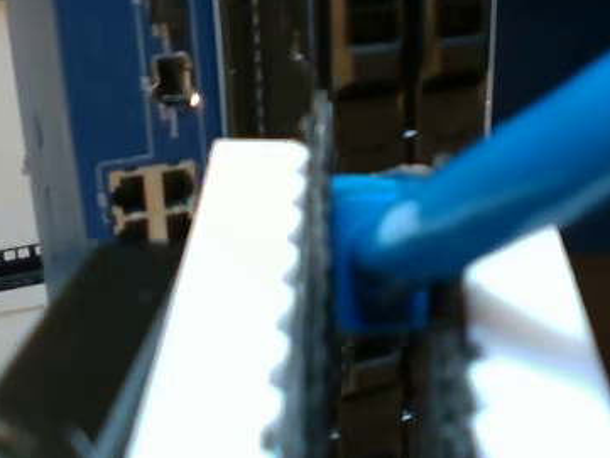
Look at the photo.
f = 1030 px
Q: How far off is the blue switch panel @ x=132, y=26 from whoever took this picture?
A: I'd estimate 298 millimetres.
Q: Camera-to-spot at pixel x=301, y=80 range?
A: 309 millimetres.
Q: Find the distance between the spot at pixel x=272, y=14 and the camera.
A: I'd estimate 300 millimetres.
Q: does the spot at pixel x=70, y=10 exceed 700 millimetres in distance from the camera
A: No.
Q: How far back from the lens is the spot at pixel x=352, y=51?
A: Looks like 309 millimetres.
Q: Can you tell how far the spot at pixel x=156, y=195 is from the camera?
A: Somewhere near 322 millimetres.
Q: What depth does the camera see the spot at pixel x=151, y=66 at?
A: I'd estimate 305 millimetres.
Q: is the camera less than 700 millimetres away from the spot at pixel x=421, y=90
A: Yes.
